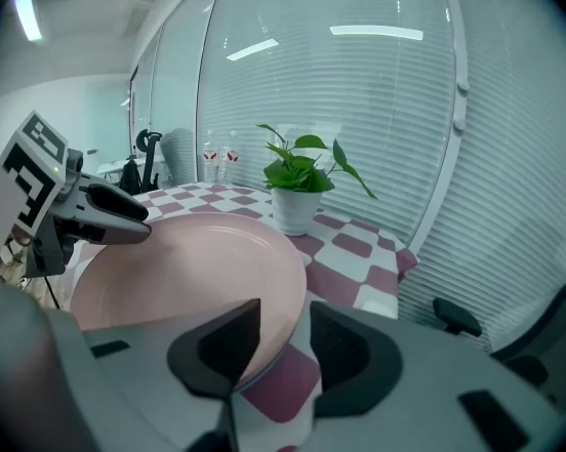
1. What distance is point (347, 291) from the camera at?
From where the picture was taken, point (347, 291) is about 19.6 cm away.
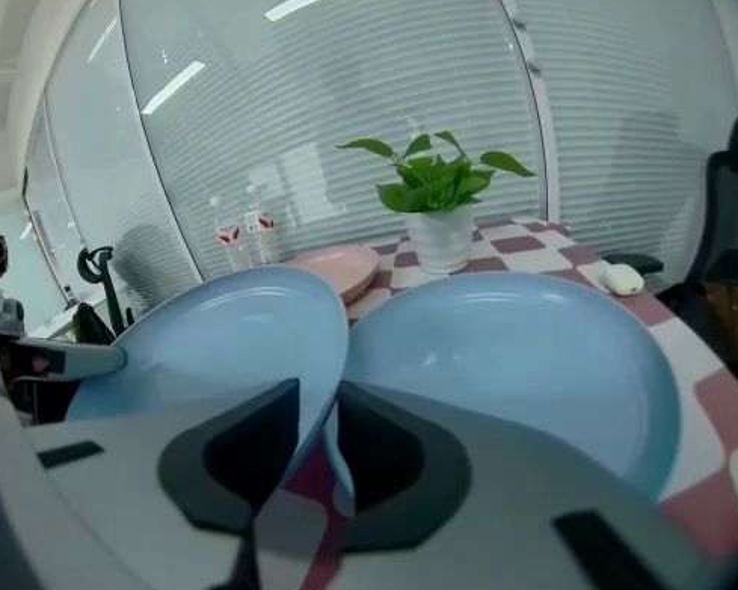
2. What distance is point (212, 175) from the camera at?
From where the picture was taken, point (212, 175) is about 50.3 cm away.
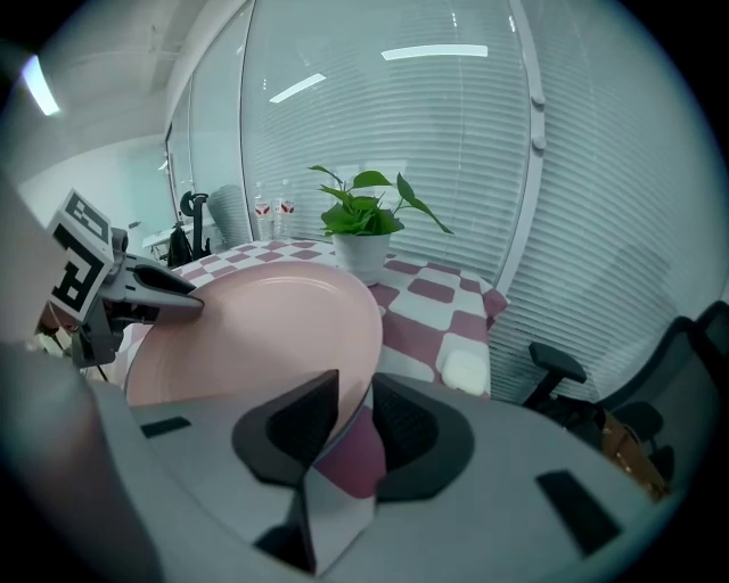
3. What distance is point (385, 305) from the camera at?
From where the picture was taken, point (385, 305) is about 26.3 cm away.
